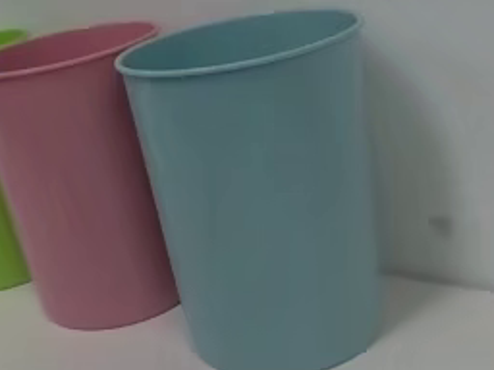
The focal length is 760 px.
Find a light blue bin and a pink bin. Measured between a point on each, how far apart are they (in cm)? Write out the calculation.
Light blue bin: pixel (259, 162), depth ≈ 45.4 cm
Pink bin: pixel (62, 137), depth ≈ 55.6 cm
Gap across the image ≈ 13.9 cm
Depth gap = 55.6 - 45.4 = 10.2 cm
Distance = √(gap across the image² + depth gap²) = √(13.9² + 10.2²) = 17.2 cm
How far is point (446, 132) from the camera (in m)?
0.543
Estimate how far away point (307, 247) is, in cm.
48.2
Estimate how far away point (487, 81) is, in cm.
51.0
